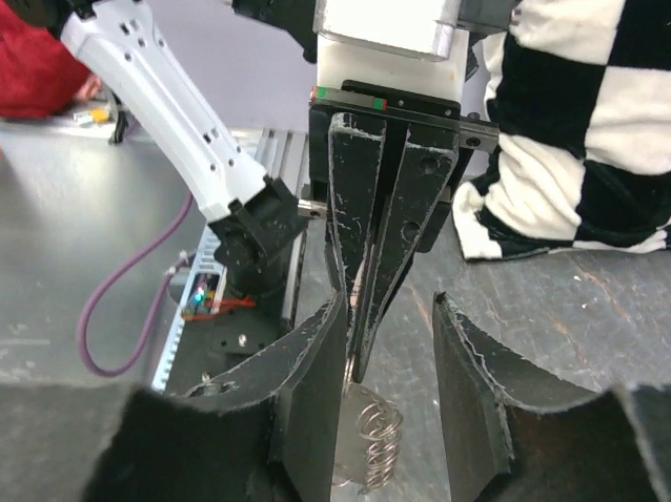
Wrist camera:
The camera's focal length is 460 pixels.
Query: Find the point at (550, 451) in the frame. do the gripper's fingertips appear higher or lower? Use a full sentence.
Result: The gripper's fingertips are higher in the frame.
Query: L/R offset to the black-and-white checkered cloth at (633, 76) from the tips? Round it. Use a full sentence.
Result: The side-to-side move that centers the gripper on the black-and-white checkered cloth is 25 cm right.
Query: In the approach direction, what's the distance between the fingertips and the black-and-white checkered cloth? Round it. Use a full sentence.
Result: The approach depth from the fingertips to the black-and-white checkered cloth is about 35 cm.
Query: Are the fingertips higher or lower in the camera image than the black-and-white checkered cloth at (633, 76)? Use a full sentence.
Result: The fingertips are lower in the camera image.
